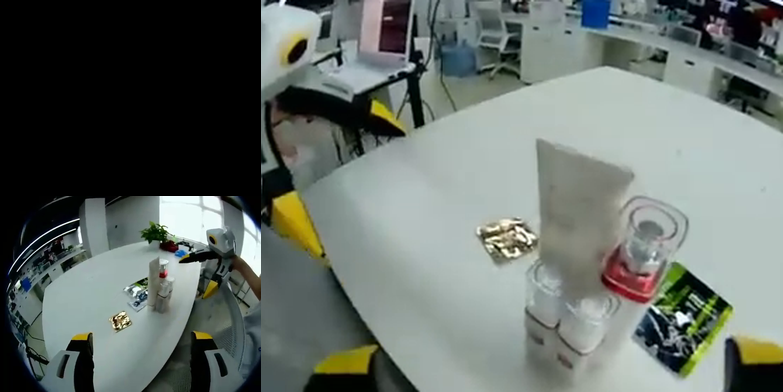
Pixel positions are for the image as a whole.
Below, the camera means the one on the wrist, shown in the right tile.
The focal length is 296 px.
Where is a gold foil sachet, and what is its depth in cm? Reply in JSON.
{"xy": [507, 237], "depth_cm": 36.4}
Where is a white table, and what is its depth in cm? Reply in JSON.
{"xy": [781, 232], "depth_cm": 40.0}
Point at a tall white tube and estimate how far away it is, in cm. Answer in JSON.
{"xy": [578, 210], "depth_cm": 17.3}
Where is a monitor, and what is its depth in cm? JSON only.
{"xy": [388, 16], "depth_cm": 49.3}
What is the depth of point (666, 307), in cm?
29.2
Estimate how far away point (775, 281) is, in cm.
32.1
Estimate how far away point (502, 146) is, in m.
0.53
